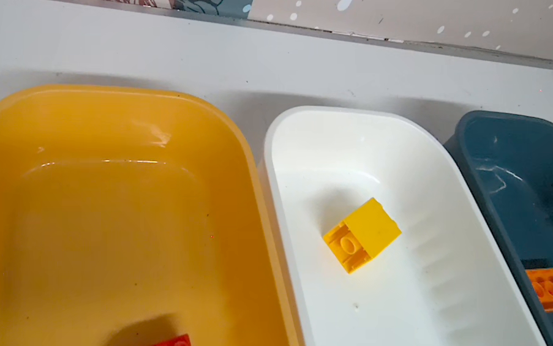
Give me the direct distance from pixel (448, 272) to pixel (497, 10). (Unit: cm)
39.8 centimetres
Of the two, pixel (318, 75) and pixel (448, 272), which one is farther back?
pixel (318, 75)
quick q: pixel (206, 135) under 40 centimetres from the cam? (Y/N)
Y
